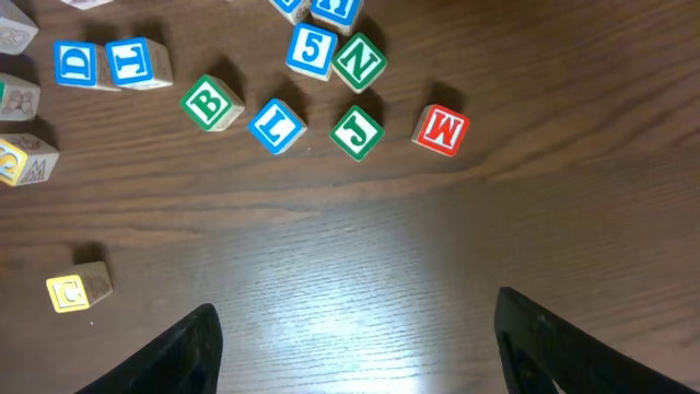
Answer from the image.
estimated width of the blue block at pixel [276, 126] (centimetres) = 3.2
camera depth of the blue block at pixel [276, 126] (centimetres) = 25.9
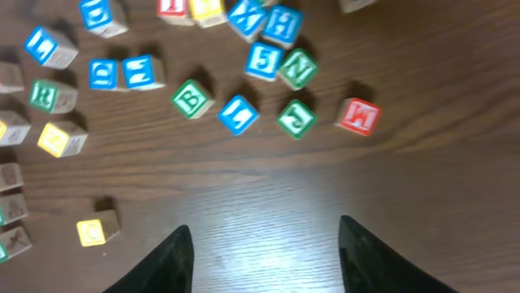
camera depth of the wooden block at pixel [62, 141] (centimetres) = 29.3
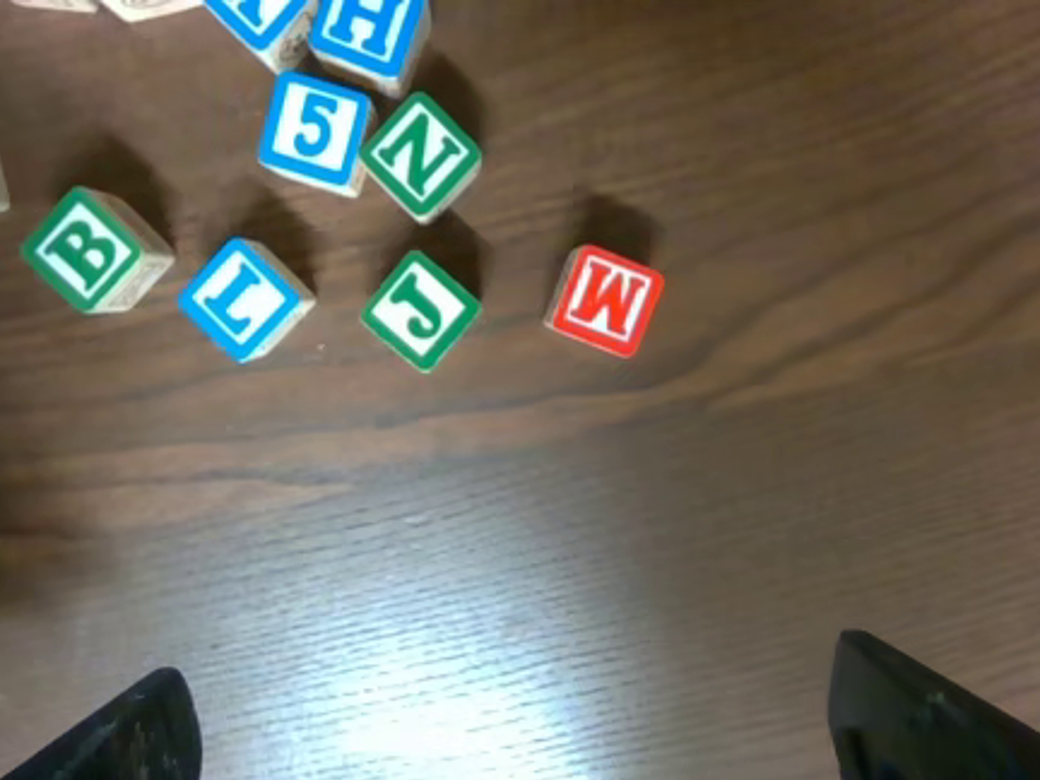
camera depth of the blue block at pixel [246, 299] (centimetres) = 25.7
